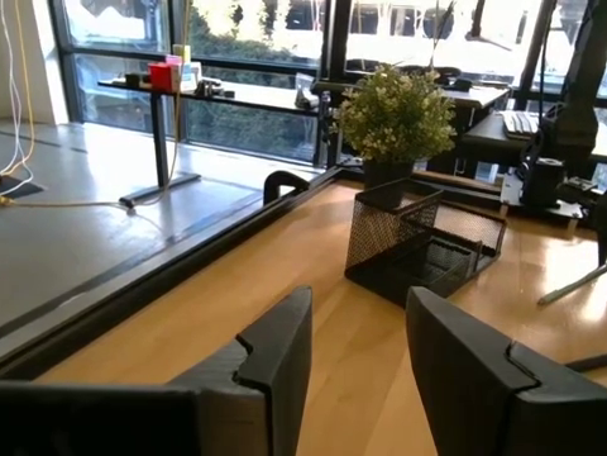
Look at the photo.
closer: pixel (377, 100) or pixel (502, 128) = pixel (377, 100)
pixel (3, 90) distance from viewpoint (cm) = 419
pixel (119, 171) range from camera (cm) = 328
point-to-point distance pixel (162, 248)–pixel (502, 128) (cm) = 176
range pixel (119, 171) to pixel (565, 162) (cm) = 325
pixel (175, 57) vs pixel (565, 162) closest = pixel (565, 162)
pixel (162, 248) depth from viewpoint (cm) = 221
